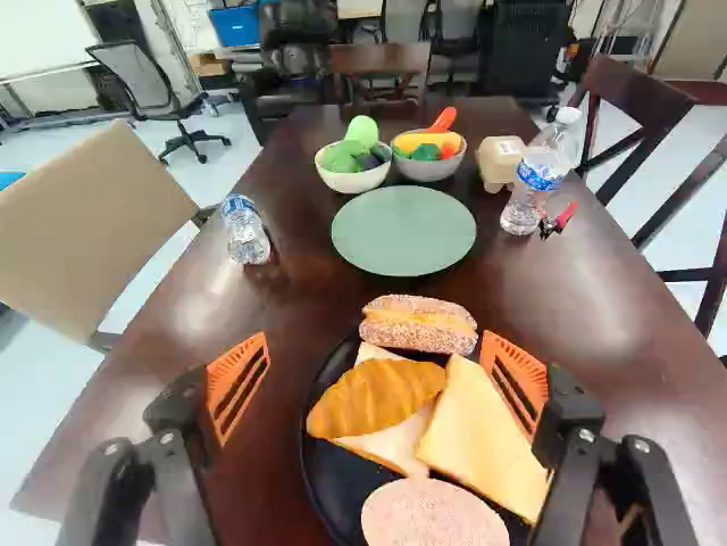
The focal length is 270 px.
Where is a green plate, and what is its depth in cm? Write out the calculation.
Pixel: (403, 231)
Endpoints: (332, 231), (476, 231)
Apparent size = 476 - 332 = 144 px
Physical size ≈ 24.9 cm
Distance from the camera = focal length × physical size / apparent size = 270 × 24.9 / 144 = 46.7 cm
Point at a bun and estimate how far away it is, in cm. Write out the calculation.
Pixel: (419, 324)
Endpoints: (362, 317), (476, 330)
Apparent size = √((476 - 362)² + (330 - 317)²) = 115 px
Physical size ≈ 13.1 cm
Distance from the camera = focal length × physical size / apparent size = 270 × 13.1 / 115 = 30.8 cm
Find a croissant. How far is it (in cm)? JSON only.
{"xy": [377, 398], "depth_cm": 24.4}
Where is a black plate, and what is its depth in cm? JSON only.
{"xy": [342, 490], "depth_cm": 24.3}
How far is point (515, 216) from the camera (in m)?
0.459
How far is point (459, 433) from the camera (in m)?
0.244
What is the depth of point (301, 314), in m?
0.384
